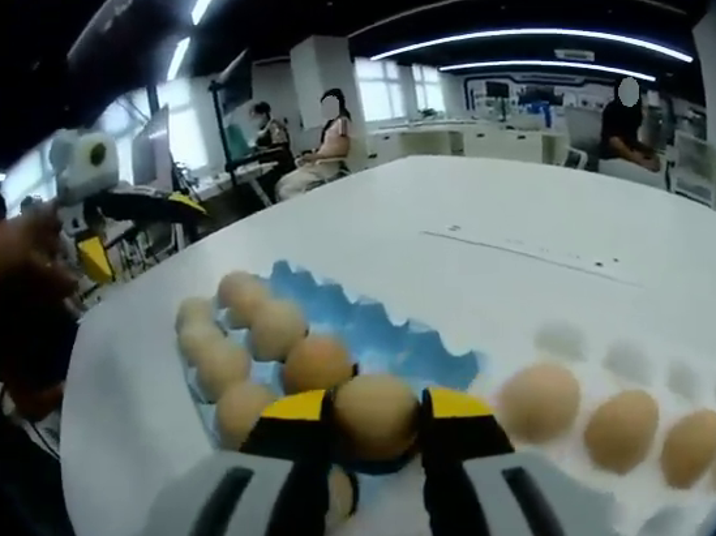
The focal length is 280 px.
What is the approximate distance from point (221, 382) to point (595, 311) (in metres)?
0.291

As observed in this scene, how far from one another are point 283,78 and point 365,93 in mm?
1688

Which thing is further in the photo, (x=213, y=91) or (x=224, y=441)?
(x=213, y=91)

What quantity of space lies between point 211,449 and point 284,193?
2136 mm

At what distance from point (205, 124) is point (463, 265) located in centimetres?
448.8

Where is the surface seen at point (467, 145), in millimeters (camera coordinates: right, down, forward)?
(1045, -1190, 2303)

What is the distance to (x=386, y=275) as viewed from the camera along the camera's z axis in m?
0.290

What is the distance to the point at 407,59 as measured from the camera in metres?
4.703

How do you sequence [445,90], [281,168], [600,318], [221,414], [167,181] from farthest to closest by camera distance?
[445,90] → [281,168] → [167,181] → [600,318] → [221,414]

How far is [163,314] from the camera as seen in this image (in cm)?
30.7

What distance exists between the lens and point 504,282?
0.238 meters

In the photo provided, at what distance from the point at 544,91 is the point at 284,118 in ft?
16.845

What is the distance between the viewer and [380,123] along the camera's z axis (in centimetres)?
494.5

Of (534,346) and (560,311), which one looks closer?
(534,346)

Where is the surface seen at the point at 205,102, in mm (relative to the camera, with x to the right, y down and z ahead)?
(-2445, -2551, 3210)

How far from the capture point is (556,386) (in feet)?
0.294

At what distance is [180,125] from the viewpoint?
120.31 inches

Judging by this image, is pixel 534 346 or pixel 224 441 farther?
pixel 534 346

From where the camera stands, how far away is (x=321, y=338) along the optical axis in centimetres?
15.4

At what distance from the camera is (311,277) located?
0.259 meters

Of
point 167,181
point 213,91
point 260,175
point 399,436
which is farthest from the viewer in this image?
point 260,175

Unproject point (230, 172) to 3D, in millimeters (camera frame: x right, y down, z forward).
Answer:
(-860, -625, 1604)

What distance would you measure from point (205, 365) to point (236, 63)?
72.17 inches
